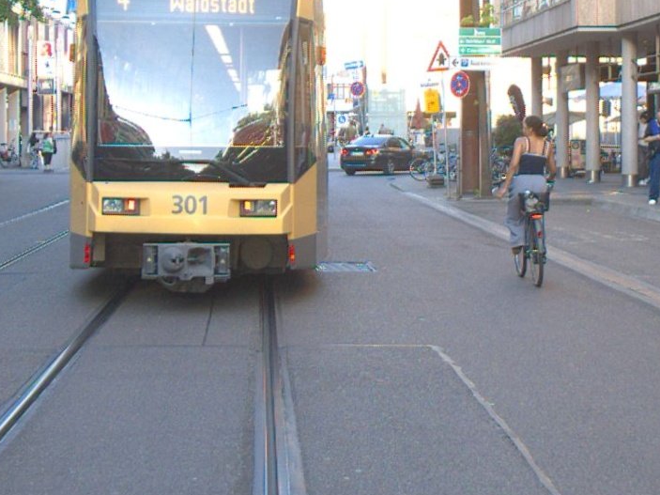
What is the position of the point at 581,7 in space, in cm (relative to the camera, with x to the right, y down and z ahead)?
(637, -577, 3799)

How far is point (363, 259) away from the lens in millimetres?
18931

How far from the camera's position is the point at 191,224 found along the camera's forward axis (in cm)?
1295

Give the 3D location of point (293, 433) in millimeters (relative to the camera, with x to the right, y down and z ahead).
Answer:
(-187, 897, 7794)

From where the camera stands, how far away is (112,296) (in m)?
14.8

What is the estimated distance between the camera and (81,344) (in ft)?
37.5

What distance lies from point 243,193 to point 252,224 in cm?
28

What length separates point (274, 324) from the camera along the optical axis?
42.1ft

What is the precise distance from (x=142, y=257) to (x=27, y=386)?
15.1 feet

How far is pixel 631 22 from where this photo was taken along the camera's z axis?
36.9m

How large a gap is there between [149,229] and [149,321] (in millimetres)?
751

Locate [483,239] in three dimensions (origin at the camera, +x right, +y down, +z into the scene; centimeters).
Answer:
(229, -11, 2260)

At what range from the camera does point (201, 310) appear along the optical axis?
44.1 feet

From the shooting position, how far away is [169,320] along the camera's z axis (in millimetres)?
12745

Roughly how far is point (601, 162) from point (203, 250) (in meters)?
41.7

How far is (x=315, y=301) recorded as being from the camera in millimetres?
14070
